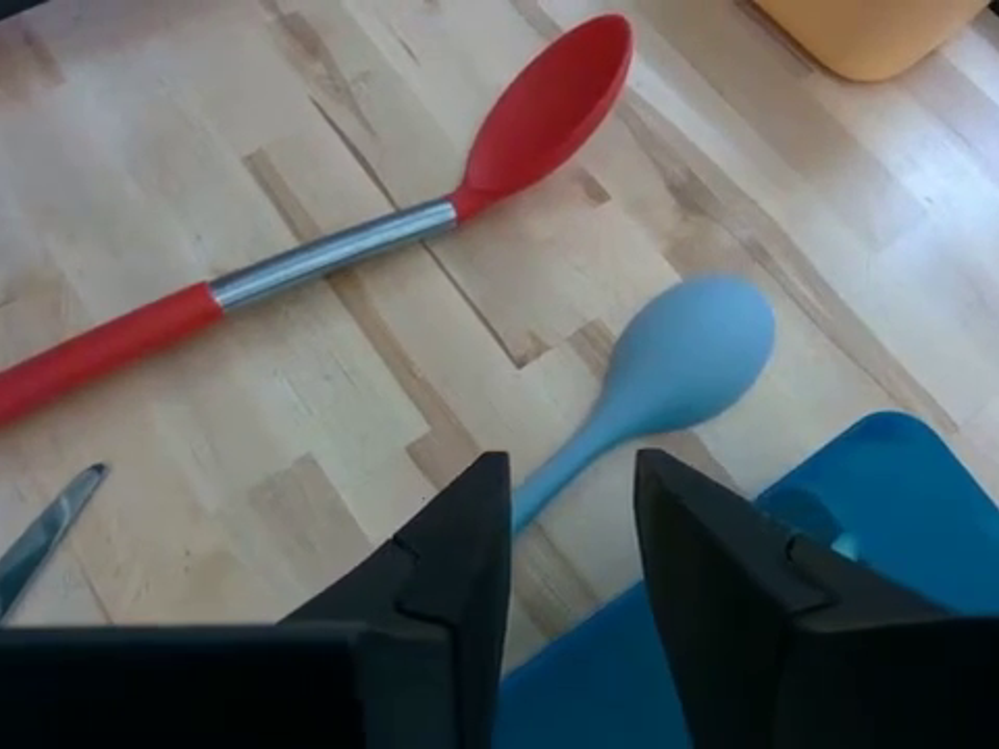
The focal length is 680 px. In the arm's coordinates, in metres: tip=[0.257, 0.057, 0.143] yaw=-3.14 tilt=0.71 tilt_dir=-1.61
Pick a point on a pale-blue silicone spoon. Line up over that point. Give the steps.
Pale-blue silicone spoon: pixel (694, 346)
Where the gripper would land: (532, 565)
Error right in the image ~ 0.067 m
Error up in the image ~ 0.089 m
Image right, in the arm's axes = (cos(yaw), sin(yaw)) = (cos(-3.14), sin(-3.14)) = (-1.000, -0.002)
Image up, in the arm's axes = (-sin(yaw), cos(yaw)) = (0.002, -1.000)
Move = error right * image right + error up * image up = 0.067 * (-1.000, -0.002) + 0.089 * (0.002, -1.000) = (-0.067, -0.089) m
New position = tip + move = (0.257, 0.057) + (-0.067, -0.089) = (0.190, -0.032) m
Length of the move = sqrt((-0.067)**2 + (-0.089)**2) = 0.111 m
Already lined up (within 0.02 m)? 0.111 >= 0.02, so no
